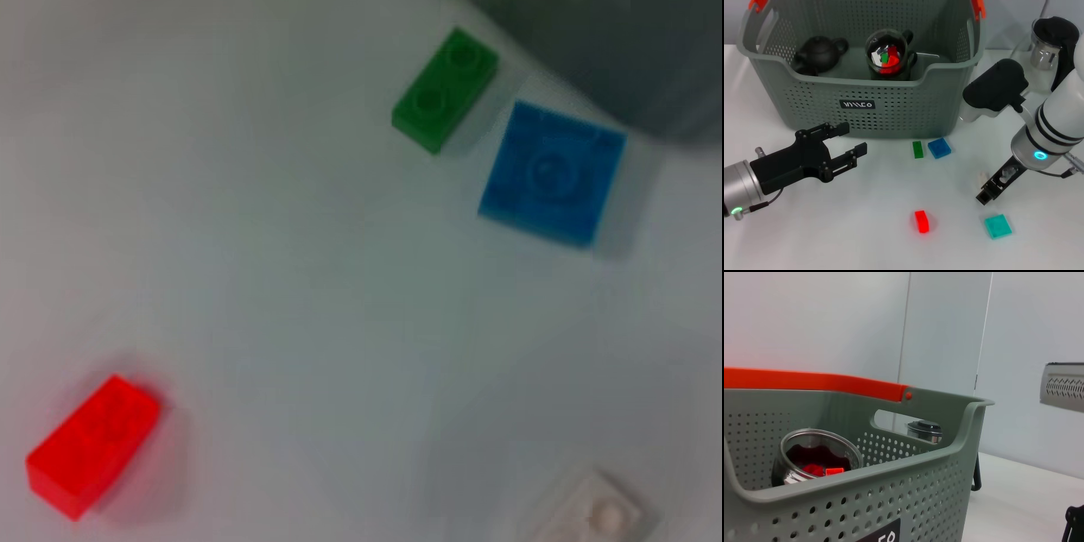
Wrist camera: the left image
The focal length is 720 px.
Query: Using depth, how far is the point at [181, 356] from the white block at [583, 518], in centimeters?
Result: 11.8 cm.
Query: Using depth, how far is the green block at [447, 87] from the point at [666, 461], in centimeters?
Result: 12.0 cm.
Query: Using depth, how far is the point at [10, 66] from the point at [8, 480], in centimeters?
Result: 12.1 cm.
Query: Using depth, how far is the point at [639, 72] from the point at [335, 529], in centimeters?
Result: 14.1 cm.
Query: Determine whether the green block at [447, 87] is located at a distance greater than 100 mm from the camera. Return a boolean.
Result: True
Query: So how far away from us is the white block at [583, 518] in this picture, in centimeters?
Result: 19.2 cm.
